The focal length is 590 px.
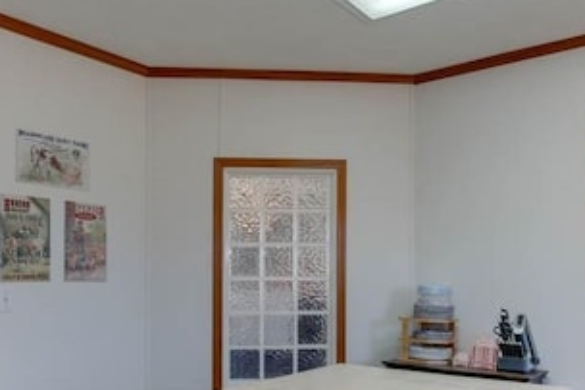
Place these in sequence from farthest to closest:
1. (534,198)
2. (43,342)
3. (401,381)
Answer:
(534,198) > (43,342) > (401,381)

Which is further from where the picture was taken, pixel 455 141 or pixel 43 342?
pixel 455 141

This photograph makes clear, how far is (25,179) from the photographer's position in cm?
295

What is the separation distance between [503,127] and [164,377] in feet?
8.21

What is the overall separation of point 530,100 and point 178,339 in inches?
96.9

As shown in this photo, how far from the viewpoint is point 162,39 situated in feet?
10.7

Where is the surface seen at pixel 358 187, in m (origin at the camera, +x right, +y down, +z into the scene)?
(0.40, -0.03, 3.80)

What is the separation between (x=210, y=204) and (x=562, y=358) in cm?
217

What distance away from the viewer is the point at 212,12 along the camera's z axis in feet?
9.70

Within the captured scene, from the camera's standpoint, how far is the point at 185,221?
11.9 feet

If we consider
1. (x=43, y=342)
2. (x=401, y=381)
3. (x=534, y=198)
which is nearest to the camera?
(x=401, y=381)

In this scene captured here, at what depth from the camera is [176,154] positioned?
3666mm

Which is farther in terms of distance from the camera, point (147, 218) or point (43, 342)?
point (147, 218)

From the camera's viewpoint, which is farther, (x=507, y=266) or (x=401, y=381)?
(x=507, y=266)

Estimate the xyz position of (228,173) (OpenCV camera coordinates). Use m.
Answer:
(-0.41, -0.12, 3.72)

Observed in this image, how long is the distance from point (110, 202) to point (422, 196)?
193 cm

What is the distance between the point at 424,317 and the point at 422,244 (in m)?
0.52

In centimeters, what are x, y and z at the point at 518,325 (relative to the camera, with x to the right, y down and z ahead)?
(121, 72, 322)

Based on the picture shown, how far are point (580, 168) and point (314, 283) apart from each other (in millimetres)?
1603

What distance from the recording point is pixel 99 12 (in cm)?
293

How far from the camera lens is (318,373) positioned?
2.14 m

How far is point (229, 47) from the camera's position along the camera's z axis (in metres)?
3.39

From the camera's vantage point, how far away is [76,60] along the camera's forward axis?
10.8 feet
